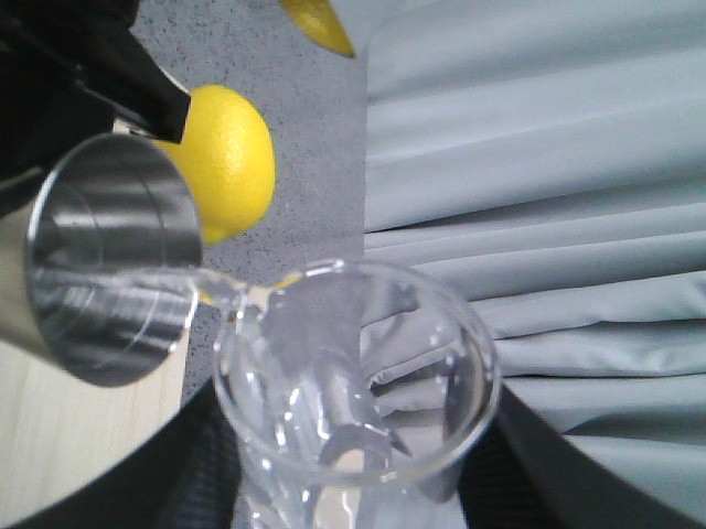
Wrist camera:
[INFO] the jigger @ x=111, y=277 distance from viewpoint: 11 centimetres
[INFO] the lemon @ x=226, y=160 z-depth: 27 centimetres
[INFO] spatial distance the surface at x=320, y=126 to the surface at x=515, y=499: 53 centimetres
[INFO] sensor-to-surface at x=293, y=317 distance: 11 centimetres
[INFO] distance camera to the surface at x=77, y=423: 24 centimetres
[INFO] the surface at x=407, y=152 depth (from camera): 70 centimetres
